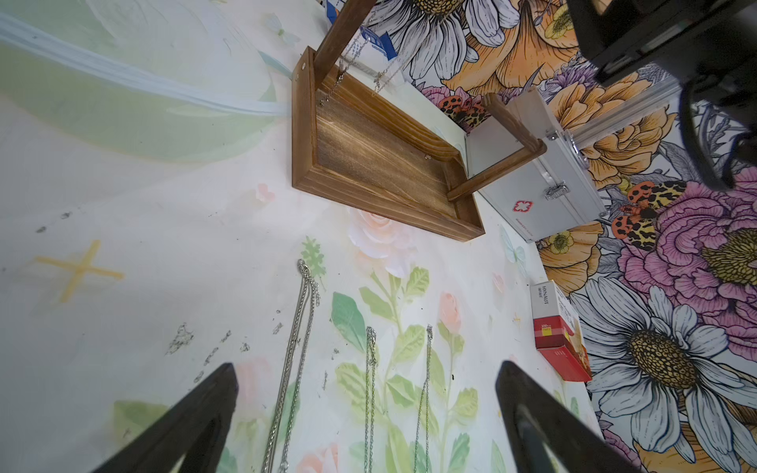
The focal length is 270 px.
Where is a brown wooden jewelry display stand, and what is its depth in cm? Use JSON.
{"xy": [369, 160], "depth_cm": 34.0}
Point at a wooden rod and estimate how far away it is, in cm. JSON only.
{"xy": [524, 155], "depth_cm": 36.7}
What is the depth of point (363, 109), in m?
0.356
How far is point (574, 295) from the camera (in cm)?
68.0
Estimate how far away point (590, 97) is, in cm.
64.5
